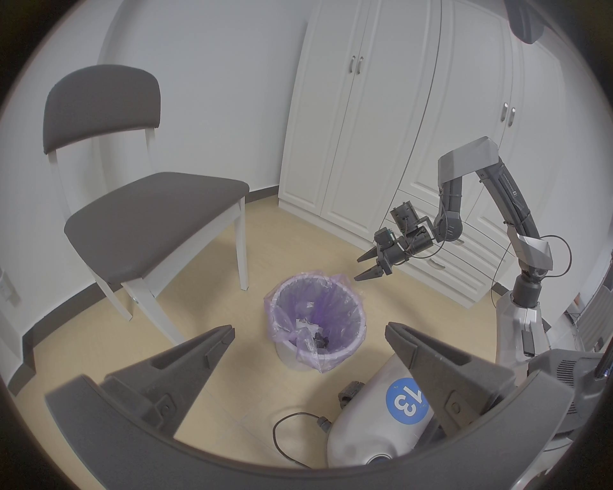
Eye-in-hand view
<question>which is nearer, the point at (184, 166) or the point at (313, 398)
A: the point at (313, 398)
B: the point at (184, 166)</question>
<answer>A: the point at (313, 398)</answer>
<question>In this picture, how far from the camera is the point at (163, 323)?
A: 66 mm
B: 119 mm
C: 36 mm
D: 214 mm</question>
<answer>D: 214 mm</answer>
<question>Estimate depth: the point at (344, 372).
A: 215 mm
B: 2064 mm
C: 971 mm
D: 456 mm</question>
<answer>D: 456 mm</answer>
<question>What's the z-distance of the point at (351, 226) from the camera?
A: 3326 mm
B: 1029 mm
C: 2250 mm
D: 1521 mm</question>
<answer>B: 1029 mm</answer>
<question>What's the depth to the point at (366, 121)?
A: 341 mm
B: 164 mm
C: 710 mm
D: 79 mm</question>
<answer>C: 710 mm</answer>
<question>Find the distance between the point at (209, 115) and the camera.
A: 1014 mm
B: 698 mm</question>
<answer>B: 698 mm</answer>
